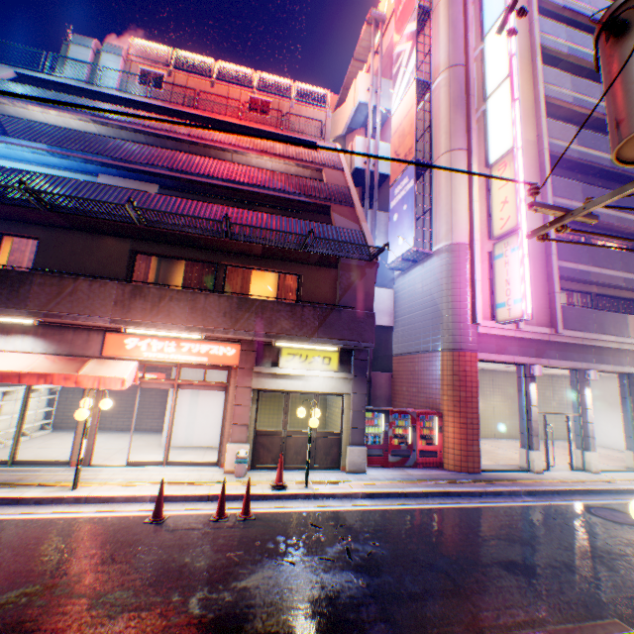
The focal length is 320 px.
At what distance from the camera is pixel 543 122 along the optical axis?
15.3 meters

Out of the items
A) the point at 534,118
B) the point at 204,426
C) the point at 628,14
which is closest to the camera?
the point at 628,14

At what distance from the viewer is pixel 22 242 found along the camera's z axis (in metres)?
10.2

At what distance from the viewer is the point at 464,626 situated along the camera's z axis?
4.45 m

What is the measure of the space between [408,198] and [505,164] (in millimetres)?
4061

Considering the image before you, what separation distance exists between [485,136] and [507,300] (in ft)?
26.6

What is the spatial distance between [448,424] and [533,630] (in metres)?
12.4

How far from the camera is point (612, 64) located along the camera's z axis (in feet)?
10.9

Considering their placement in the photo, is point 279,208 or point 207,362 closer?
point 207,362

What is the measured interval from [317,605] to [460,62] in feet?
67.4

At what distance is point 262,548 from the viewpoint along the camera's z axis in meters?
6.10

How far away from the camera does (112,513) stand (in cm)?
711

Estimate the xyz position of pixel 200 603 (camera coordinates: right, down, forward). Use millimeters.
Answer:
(-1668, 4110, 4543)

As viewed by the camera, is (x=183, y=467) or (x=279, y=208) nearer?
(x=183, y=467)

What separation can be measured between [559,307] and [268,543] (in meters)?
14.3

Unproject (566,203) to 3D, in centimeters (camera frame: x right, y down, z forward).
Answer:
(1173, -534, 1493)

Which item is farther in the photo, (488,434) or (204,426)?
(488,434)

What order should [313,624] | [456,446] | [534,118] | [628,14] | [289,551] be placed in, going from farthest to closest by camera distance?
[534,118] → [456,446] → [289,551] → [313,624] → [628,14]

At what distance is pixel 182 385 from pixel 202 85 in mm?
17854

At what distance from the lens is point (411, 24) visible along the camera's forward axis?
17.1 meters

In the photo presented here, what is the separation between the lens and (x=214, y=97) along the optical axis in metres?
18.6

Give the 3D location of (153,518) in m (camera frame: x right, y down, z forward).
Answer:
(-3.56, 4.38, 6.89)

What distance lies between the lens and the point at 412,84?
638 inches
